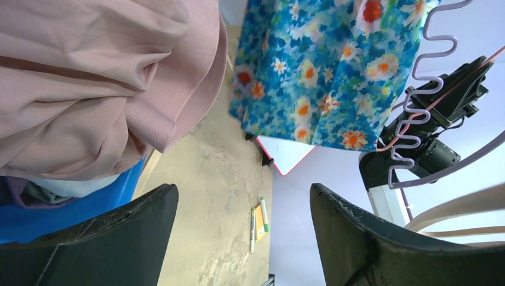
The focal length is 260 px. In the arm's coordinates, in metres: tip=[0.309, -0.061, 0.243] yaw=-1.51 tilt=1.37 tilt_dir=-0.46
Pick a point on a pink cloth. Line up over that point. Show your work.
Pink cloth: at (112, 64)
Spot straight below the gripper: (108, 189)
Gap right in the picture ~ -0.061 m
Gap up in the picture ~ 0.056 m
Picture right, in the arm's axes = (cos(yaw), sin(yaw)) = (cos(-1.51), sin(-1.51)) = (0.061, -0.998)
Picture up, in the arm's axes = (-sin(yaw), cos(yaw)) = (0.998, 0.061)
Move = gap right * picture right + gap up * picture up = -0.061 * (0.061, -0.998) + 0.056 * (0.998, 0.061) = (0.052, 0.064) m
New position = tip + move = (0.309, -0.061) + (0.052, 0.064) = (0.361, 0.003) m
Length of the move = sqrt(0.052**2 + 0.064**2) = 0.082 m
Lined up to begin with (within 0.02 m)? 0.082 >= 0.02, so no
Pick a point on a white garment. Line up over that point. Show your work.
White garment: at (76, 189)
Spot straight below the gripper: (108, 189)
Gap right in the picture ~ -0.023 m
Gap up in the picture ~ -0.001 m
Picture right, in the arm's axes = (cos(yaw), sin(yaw)) = (cos(-1.51), sin(-1.51)) = (0.061, -0.998)
Picture up, in the arm's axes = (-sin(yaw), cos(yaw)) = (0.998, 0.061)
Move = gap right * picture right + gap up * picture up = -0.023 * (0.061, -0.998) + (-0.001) * (0.998, 0.061) = (-0.002, 0.023) m
New position = tip + move = (0.309, -0.061) + (-0.002, 0.023) = (0.307, -0.038) m
Length of the move = sqrt((-0.002)**2 + 0.023**2) = 0.023 m
Lined up to begin with (within 0.02 m)? 0.023 >= 0.02, so no
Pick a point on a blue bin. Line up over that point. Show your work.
Blue bin: at (25, 223)
Spot straight below the gripper: (108, 189)
Gap right in the picture ~ -0.026 m
Gap up in the picture ~ -0.023 m
Picture right, in the arm's axes = (cos(yaw), sin(yaw)) = (cos(-1.51), sin(-1.51)) = (0.061, -0.998)
Picture up, in the arm's axes = (-sin(yaw), cos(yaw)) = (0.998, 0.061)
Move = gap right * picture right + gap up * picture up = -0.026 * (0.061, -0.998) + (-0.023) * (0.998, 0.061) = (-0.025, 0.025) m
New position = tip + move = (0.309, -0.061) + (-0.025, 0.025) = (0.284, -0.036) m
Length of the move = sqrt((-0.025)**2 + 0.025**2) = 0.035 m
Lined up to begin with (within 0.02 m)? 0.035 >= 0.02, so no
